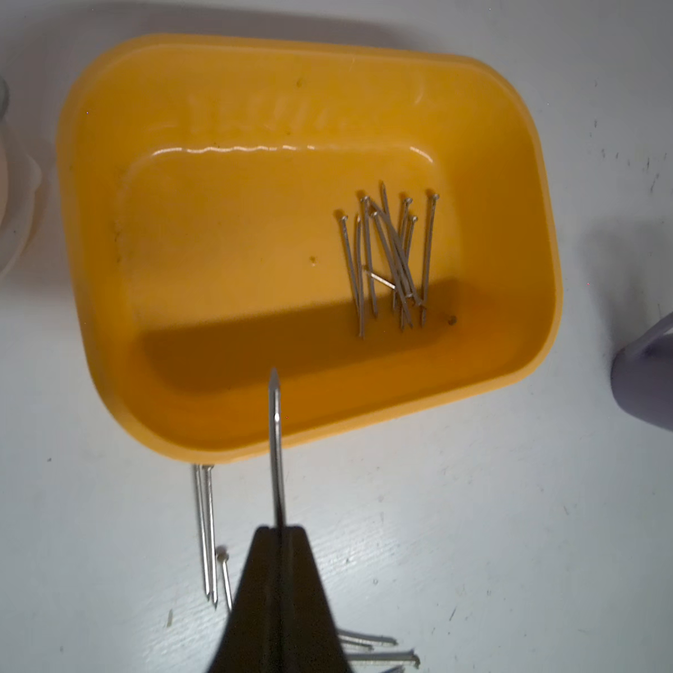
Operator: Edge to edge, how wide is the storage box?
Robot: Close to 16 cm.
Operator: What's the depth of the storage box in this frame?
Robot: Its depth is about 22 cm.
